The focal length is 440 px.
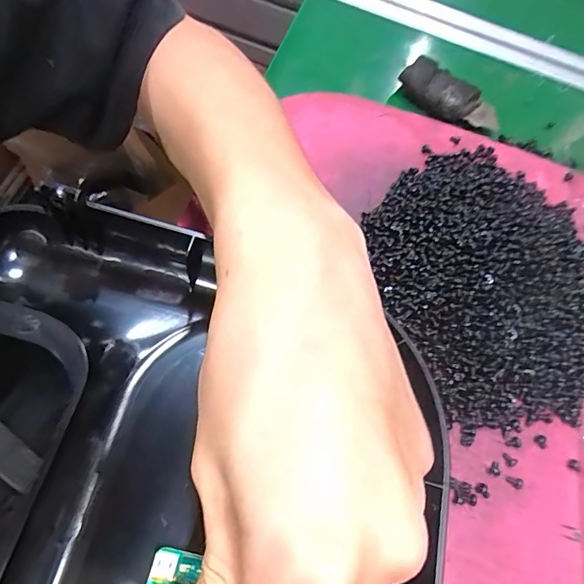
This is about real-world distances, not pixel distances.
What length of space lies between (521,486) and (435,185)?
15.9 cm

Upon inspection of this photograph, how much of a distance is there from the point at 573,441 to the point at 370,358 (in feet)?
0.52

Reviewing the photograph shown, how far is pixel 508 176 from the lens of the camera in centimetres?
26.4

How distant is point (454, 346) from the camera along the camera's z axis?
21.7cm

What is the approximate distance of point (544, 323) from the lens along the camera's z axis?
222mm

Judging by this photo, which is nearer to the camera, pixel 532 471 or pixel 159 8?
pixel 532 471

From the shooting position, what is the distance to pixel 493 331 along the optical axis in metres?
0.22

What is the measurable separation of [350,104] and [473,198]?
0.10 metres

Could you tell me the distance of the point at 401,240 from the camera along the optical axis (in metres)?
0.23

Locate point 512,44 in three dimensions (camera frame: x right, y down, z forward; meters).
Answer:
(0.172, -0.194, 0.345)

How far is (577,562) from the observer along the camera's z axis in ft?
0.64

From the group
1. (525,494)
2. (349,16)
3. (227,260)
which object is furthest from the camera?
(349,16)

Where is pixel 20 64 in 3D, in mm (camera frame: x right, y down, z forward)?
(-139, -117, 226)

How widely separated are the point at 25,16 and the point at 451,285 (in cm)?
24.4

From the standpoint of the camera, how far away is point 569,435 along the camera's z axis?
0.22 metres

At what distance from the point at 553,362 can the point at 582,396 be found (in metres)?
0.02

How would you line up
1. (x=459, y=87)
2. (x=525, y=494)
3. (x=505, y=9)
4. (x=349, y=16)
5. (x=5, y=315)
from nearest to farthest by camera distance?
(x=5, y=315) < (x=525, y=494) < (x=459, y=87) < (x=349, y=16) < (x=505, y=9)

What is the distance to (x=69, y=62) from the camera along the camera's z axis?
23.4cm

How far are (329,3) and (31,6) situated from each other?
0.22 m

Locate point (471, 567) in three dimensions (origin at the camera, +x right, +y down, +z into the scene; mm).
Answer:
(77, 117, 188)

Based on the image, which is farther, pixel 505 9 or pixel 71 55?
pixel 505 9

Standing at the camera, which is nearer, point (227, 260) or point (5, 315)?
point (227, 260)

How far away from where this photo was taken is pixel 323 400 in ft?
0.36
